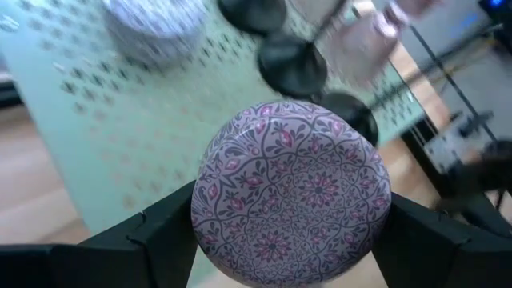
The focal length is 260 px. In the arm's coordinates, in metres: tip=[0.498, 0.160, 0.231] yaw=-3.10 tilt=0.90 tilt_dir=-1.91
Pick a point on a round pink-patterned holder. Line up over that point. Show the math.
Round pink-patterned holder: at (292, 192)
Where the gripper would land: (282, 191)
Error right in the picture ≈ -0.012 m (measured in the arm's xy plane; from this camera angle, the point appears right of the landing spot)
Error up in the picture ≈ -0.009 m
Picture right, in the arm's axes = (cos(yaw), sin(yaw)) = (cos(-3.10), sin(-3.10)) = (-0.999, -0.042)
Picture up, in the arm's axes = (-sin(yaw), cos(yaw)) = (0.042, -0.999)
Move = error right × picture right + error up × picture up = -0.012 × (-0.999, -0.042) + (-0.009) × (0.042, -0.999) = (0.012, 0.009) m
Target = tip + move = (0.498, 0.160) + (0.012, 0.009) = (0.510, 0.169) m
Distance to move = √(0.012² + 0.009²) = 0.015 m
Lined up to begin with (within 0.02 m)? 0.015 < 0.02, so yes
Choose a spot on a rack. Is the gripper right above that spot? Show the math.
Rack: at (95, 137)
Where the gripper would land: (282, 191)
Error right in the picture ≈ -0.086 m
Error up in the picture ≈ 0.044 m
Picture right, in the arm's axes = (cos(yaw), sin(yaw)) = (cos(-3.10), sin(-3.10)) = (-0.999, -0.042)
Picture up, in the arm's axes = (-sin(yaw), cos(yaw)) = (0.042, -0.999)
Move = error right × picture right + error up × picture up = -0.086 × (-0.999, -0.042) + 0.044 × (0.042, -0.999) = (0.088, -0.040) m
Target = tip + move = (0.498, 0.160) + (0.088, -0.040) = (0.586, 0.120) m
Distance to move = √(0.088² + (-0.040)²) = 0.097 m
Lined up (within 0.02 m)? 0.097 ≥ 0.02, so no
